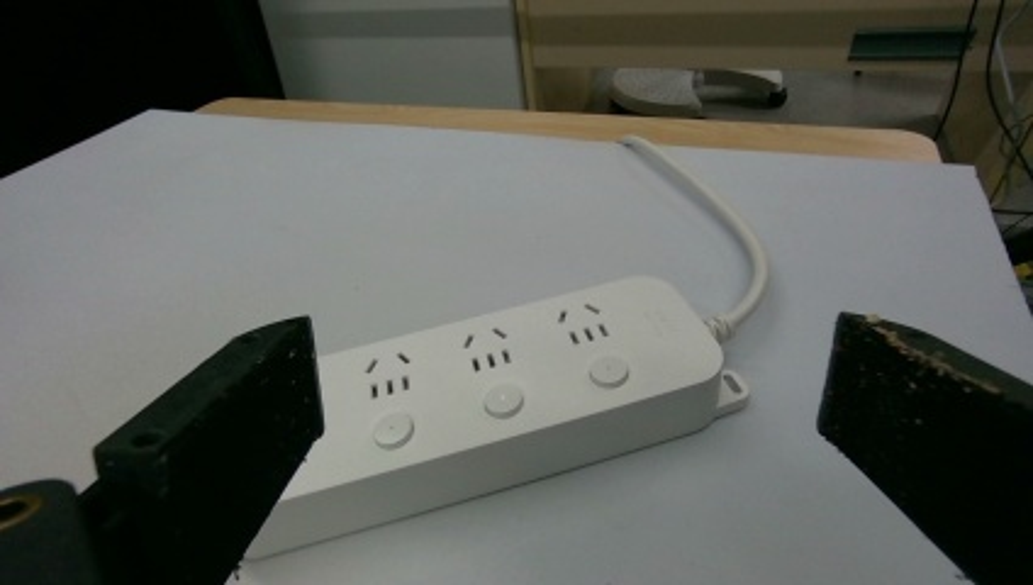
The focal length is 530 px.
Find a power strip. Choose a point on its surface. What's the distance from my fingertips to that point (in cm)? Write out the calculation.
Where the fingertips would meet: pixel (557, 333), depth ≈ 11.2 cm
Power strip: pixel (500, 398), depth ≈ 19.8 cm
Ahead = object depth - fingertip depth = 19.8 - 11.2 = 8.6 cm
Right of the fingertips ≈ -1.4 cm
Down from the fingertips ≈ 3.1 cm
Total distance = sqrt(ahead^2 + right^2 + down^2) = sqrt(8.6^2 + (-1.4)^2 + 3.1^2) = 9.2 cm
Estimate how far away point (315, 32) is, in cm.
136.1
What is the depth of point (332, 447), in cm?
19.0
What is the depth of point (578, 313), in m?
0.231
